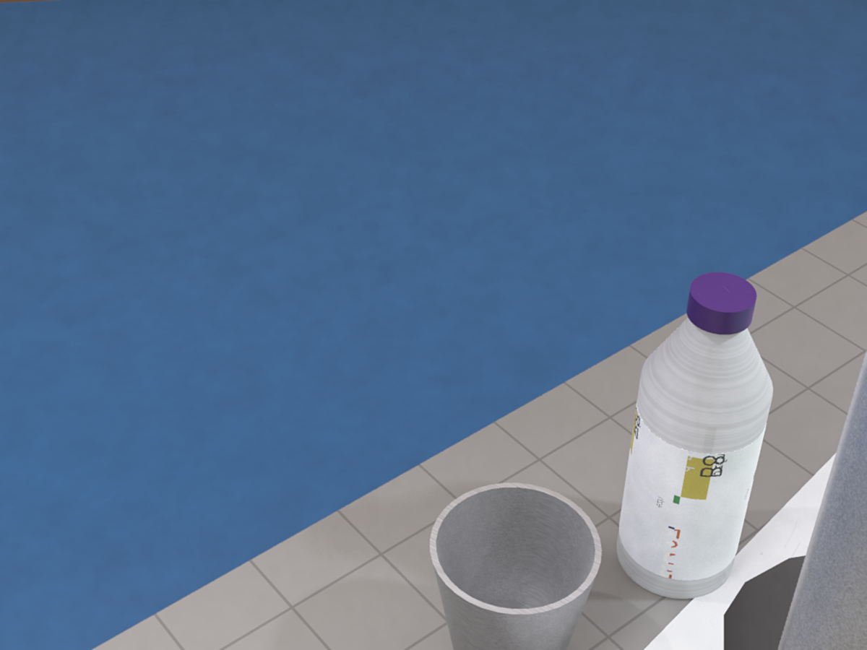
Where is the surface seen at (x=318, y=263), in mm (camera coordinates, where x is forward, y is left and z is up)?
(1946, 174, 92)

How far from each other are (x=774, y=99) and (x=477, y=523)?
187.3 cm

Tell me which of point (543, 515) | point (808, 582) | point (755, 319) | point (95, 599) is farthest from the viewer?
point (95, 599)

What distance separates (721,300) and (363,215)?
149.3 centimetres

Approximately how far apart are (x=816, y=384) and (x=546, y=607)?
312mm

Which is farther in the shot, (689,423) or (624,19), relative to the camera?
(624,19)

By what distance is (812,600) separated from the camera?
0.36 metres

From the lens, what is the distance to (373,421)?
1.68 metres

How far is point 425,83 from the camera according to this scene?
238.0 centimetres

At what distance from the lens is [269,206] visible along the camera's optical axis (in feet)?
6.78

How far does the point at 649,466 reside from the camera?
63.1 cm

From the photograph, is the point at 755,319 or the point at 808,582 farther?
the point at 755,319

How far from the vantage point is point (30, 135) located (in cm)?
223.1

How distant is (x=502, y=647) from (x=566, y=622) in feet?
0.10

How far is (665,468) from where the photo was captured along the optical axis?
62.2 cm

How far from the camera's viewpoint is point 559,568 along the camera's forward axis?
2.113 feet

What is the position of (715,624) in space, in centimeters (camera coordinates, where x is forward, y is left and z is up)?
(66.2, -14.5, -15.4)

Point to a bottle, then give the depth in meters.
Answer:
[695, 445], 0.605 meters
